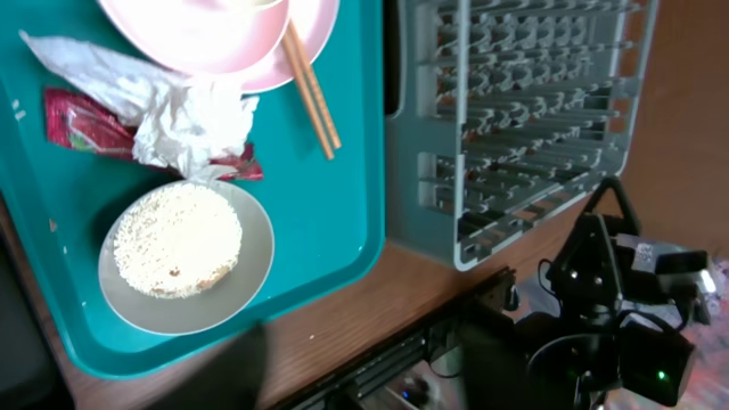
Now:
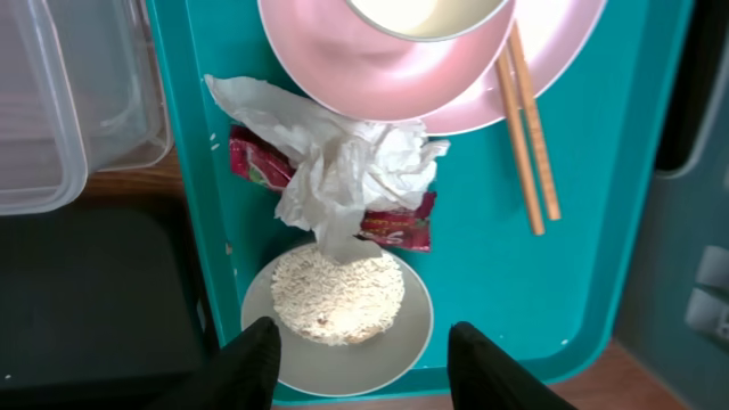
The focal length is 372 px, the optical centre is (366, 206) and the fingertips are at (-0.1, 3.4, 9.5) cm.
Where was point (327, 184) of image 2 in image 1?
[178, 124]
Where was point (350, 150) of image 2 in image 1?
[196, 93]
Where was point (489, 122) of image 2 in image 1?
[282, 82]
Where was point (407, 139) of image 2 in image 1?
[229, 93]
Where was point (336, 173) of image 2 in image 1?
[185, 114]
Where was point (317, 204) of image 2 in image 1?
[171, 142]
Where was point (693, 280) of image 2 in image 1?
[417, 177]
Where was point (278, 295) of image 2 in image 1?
[123, 260]
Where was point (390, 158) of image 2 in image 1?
[220, 107]
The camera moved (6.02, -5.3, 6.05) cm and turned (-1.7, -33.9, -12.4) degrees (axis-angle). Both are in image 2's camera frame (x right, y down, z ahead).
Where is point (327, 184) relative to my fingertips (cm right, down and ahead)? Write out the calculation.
Same point in image 1: (178, 124)
Lens distortion: small
With the camera's turn undone = (178, 124) rotated by (1.7, 33.9, 12.4) degrees = (431, 108)
Parallax in x = 431 - 327 = 104 px
Pixels from centre = 431 - 366 = 65 px
Depth = (focal length * move right - pixels from centre * move ahead) / parallax = (372 * 6.02 - 65 * 6.05) / 104 = (2239.44 - 393.25) / 104 = 1846.19 / 104 = 17.8 cm
Right of the camera = (x - centre x) * depth / focal length = (327 - 366) * 17.8 / 372 = -1.9 cm
Down from the camera = (y - centre y) * depth / focal length = (184 - 206) * 17.8 / 372 = -1.1 cm
Offset = (right, down, depth) - fingertips = (-1.9, -1.1, 17.8) - (-0.1, 3.4, 9.5) = (-1.8, -4.5, 8.3) cm
Would closing now pinch that exact spot? no
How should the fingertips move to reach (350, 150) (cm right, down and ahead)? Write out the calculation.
Same point in image 1: (196, 93)
Lens distortion: small
With the camera's turn undone = (196, 93) rotated by (1.7, 33.9, 12.4) degrees = (453, 79)
Parallax in x = 453 - 350 = 103 px
Pixels from centre = 453 - 366 = 87 px
Depth = (focal length * move right - pixels from centre * move ahead) / parallax = (372 * 6.02 - 87 * 6.05) / 103 = (2239.44 - 526.35) / 103 = 1713.09 / 103 = 16.6 cm
Right of the camera = (x - centre x) * depth / focal length = (350 - 366) * 16.6 / 372 = -0.7 cm
Down from the camera = (y - centre y) * depth / focal length = (150 - 206) * 16.6 / 372 = -2.5 cm
Offset = (right, down, depth) - fingertips = (-0.7, -2.5, 16.6) - (-0.1, 3.4, 9.5) = (-0.6, -5.9, 7.1) cm
Would closing now pinch that exact spot? no
